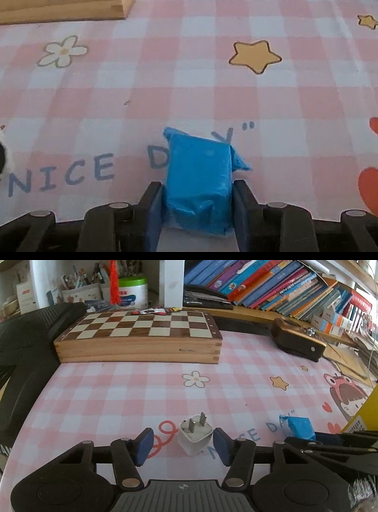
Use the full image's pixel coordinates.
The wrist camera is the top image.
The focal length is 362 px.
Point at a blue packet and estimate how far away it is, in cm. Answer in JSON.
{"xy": [200, 185], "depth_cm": 13.1}
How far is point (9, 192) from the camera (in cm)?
17.9
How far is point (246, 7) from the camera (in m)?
0.286
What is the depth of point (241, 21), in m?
0.274
